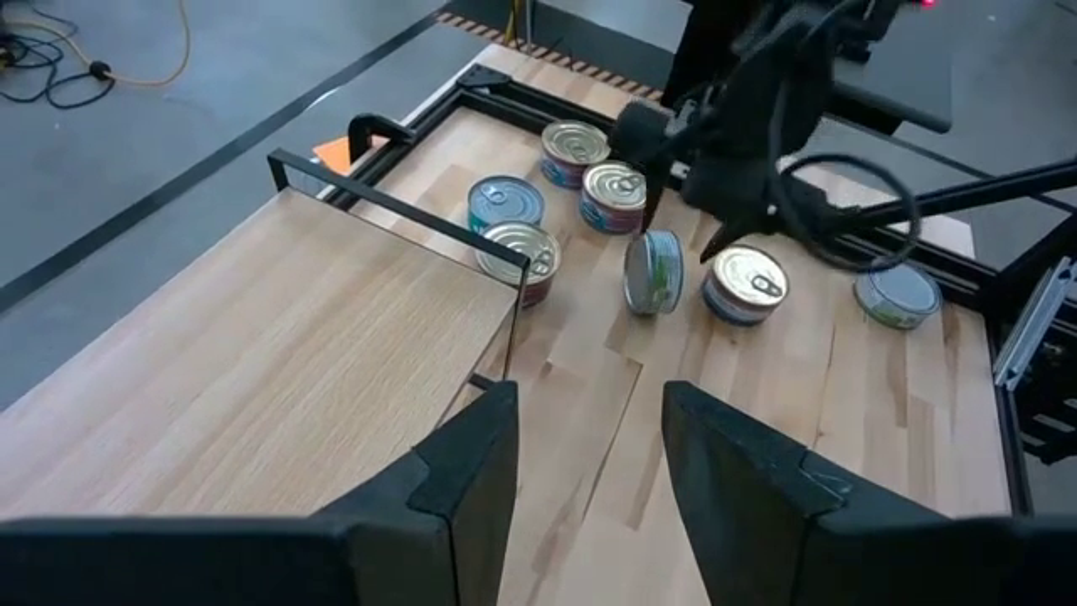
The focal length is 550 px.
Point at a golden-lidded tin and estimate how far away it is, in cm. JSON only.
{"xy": [746, 283], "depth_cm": 57.3}
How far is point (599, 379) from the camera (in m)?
0.519
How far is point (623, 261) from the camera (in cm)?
61.8
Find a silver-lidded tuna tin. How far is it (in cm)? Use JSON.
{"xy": [652, 253], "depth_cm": 51.9}
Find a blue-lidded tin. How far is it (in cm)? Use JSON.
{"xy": [502, 196], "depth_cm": 60.8}
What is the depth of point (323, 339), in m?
0.331
